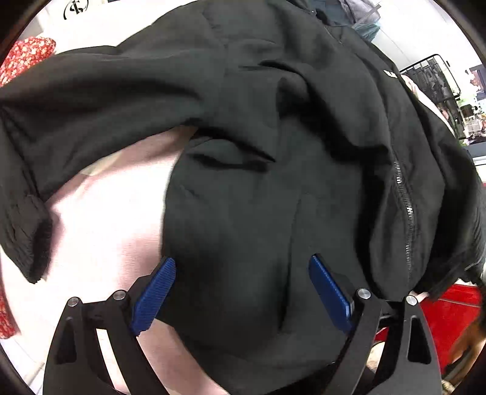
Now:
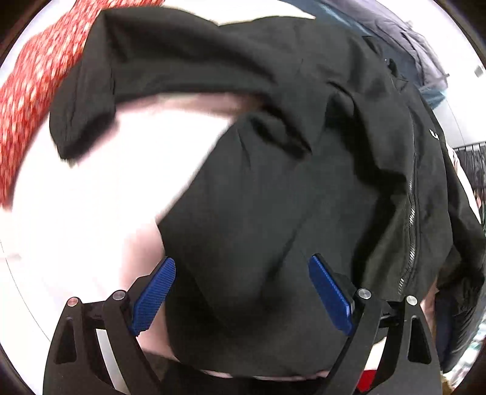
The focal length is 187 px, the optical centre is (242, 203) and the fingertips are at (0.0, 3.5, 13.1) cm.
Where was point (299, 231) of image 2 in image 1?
[295, 236]
